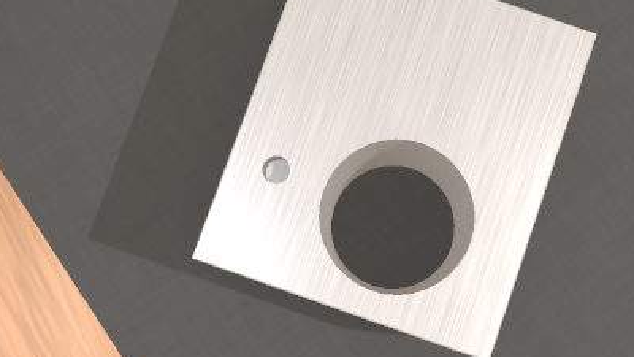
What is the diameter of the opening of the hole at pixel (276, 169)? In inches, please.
0.3
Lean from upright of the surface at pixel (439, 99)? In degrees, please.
90
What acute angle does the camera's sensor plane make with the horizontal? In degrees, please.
8
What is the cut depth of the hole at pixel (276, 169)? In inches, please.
0.3
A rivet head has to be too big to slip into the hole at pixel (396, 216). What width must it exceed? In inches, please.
1.8
